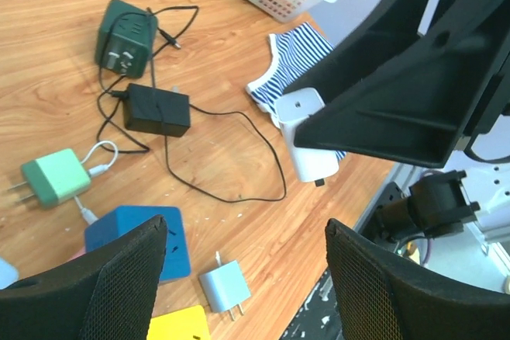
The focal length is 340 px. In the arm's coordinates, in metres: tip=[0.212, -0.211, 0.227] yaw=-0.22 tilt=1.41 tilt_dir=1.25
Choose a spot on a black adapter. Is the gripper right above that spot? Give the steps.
Black adapter: pixel (140, 110)
Spot straight below the gripper: (125, 296)
Gap right in the picture: about -0.027 m, ignoring height (the point only appears right of the landing spot because of the viewpoint)
Gap up in the picture: about 0.187 m
Picture right, in the arm's axes = (cos(yaw), sin(yaw)) = (cos(-0.22), sin(-0.22)) = (0.976, -0.218)
Picture up, in the arm's axes = (-sin(yaw), cos(yaw)) = (0.218, 0.976)
Move = gap right * picture right + gap up * picture up = -0.027 * (0.976, -0.218) + 0.187 * (0.218, 0.976) = (0.014, 0.188) m
New position = tip + move = (0.212, -0.211) + (0.014, 0.188) = (0.226, -0.023) m
Length of the move = sqrt(0.014^2 + 0.188^2) = 0.189 m
Lined up (within 0.02 m)? 0.189 >= 0.02, so no
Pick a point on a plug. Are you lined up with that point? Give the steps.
Plug: pixel (222, 281)
Spot straight below the gripper: (125, 296)
Gap right in the picture: about 0.089 m
Gap up in the picture: about 0.021 m
Picture right, in the arm's axes = (cos(yaw), sin(yaw)) = (cos(-0.22), sin(-0.22)) = (0.976, -0.218)
Picture up, in the arm's axes = (-sin(yaw), cos(yaw)) = (0.218, 0.976)
Move = gap right * picture right + gap up * picture up = 0.089 * (0.976, -0.218) + 0.021 * (0.218, 0.976) = (0.091, 0.001) m
New position = tip + move = (0.212, -0.211) + (0.091, 0.001) = (0.303, -0.210) m
Length of the move = sqrt(0.091^2 + 0.001^2) = 0.091 m
Lined up (within 0.02 m)? 0.091 >= 0.02, so no
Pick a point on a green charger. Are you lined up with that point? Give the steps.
Green charger: pixel (129, 26)
Spot straight below the gripper: (125, 296)
Gap right in the picture: about -0.063 m
Gap up in the picture: about 0.266 m
Picture right, in the arm's axes = (cos(yaw), sin(yaw)) = (cos(-0.22), sin(-0.22)) = (0.976, -0.218)
Picture up, in the arm's axes = (-sin(yaw), cos(yaw)) = (0.218, 0.976)
Move = gap right * picture right + gap up * picture up = -0.063 * (0.976, -0.218) + 0.266 * (0.218, 0.976) = (-0.003, 0.273) m
New position = tip + move = (0.212, -0.211) + (-0.003, 0.273) = (0.209, 0.062) m
Length of the move = sqrt((-0.003)^2 + 0.273^2) = 0.273 m
Lined up (within 0.02 m)? 0.273 >= 0.02, so no
